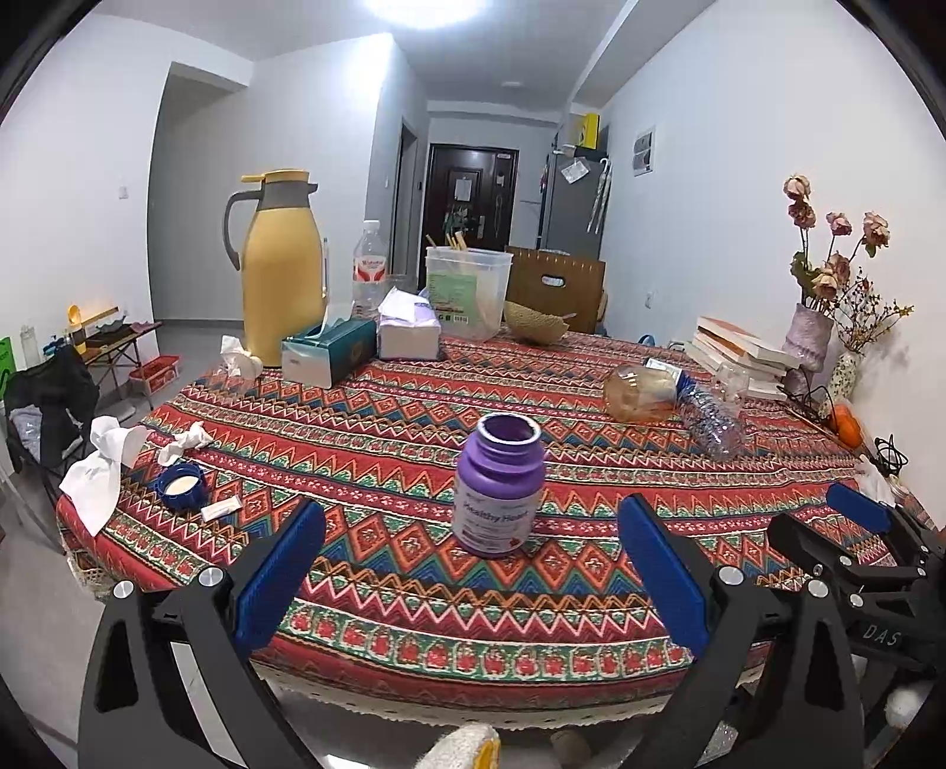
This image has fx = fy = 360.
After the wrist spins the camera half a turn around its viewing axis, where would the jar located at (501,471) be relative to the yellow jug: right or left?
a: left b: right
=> a
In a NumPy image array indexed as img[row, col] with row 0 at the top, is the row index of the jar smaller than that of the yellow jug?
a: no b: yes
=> a
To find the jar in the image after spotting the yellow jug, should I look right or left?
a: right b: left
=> a
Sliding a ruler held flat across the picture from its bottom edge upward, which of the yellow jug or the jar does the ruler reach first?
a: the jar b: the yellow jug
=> a
